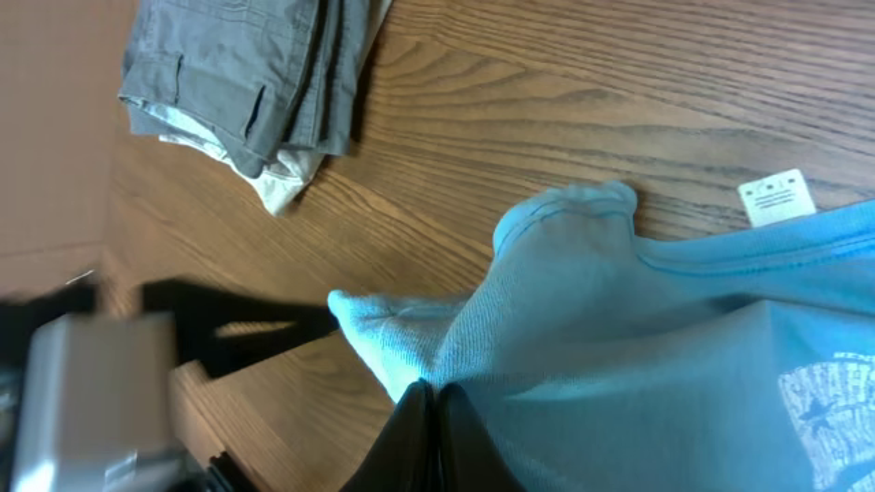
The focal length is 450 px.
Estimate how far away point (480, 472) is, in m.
0.058
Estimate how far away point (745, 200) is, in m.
0.224
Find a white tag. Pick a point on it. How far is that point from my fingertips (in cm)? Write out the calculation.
Where the fingertips would meet: at (432, 406), depth ≈ 9.5 cm
White tag: at (775, 197), depth ≈ 21.7 cm
Ahead = object depth - fingertip depth = 21.7 - 9.5 = 12.2 cm
Right of the fingertips ≈ 16.9 cm
Down from the fingertips ≈ -5.8 cm
Distance = √(ahead² + right² + down²) = √(12.2² + 16.9² + (-5.8)²) = 21.6 cm
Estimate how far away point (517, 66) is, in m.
0.291
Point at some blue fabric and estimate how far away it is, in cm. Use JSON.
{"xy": [661, 362], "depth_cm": 19.7}
